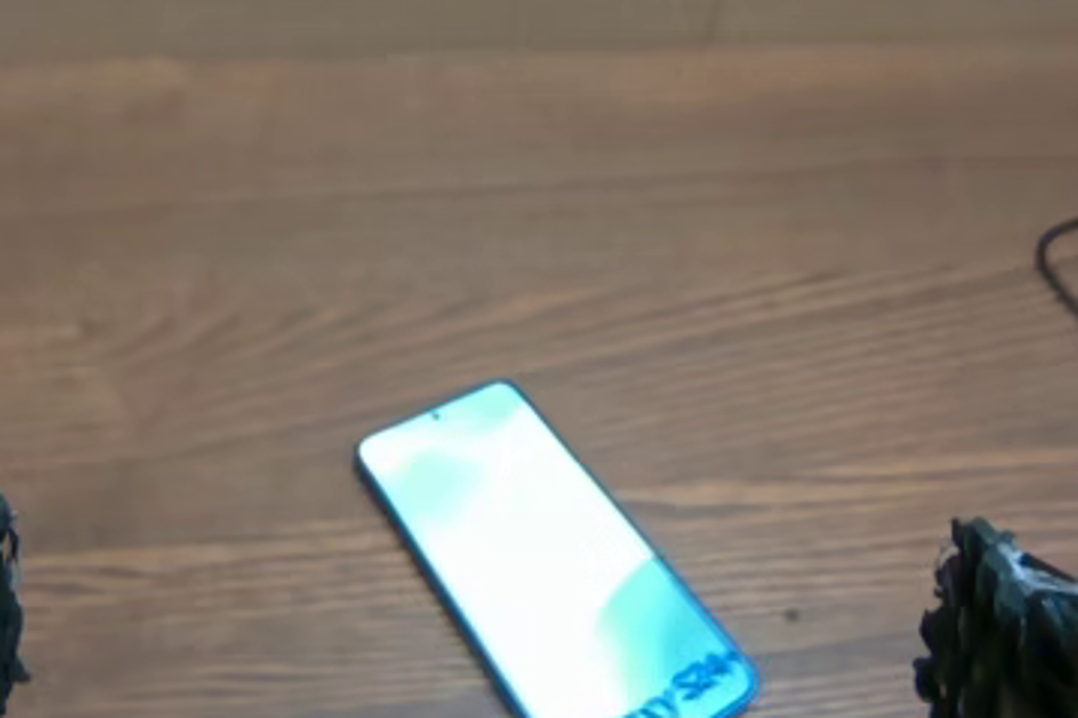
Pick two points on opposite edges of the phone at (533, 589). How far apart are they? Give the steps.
Real span ≈ 7.3 cm
Opposite edges: (468, 633), (631, 525)
Span in the image = √((631 − 468)² + (633 − 525)²) = 196 px
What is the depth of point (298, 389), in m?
0.419
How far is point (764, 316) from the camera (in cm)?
47.2
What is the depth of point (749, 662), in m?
0.323
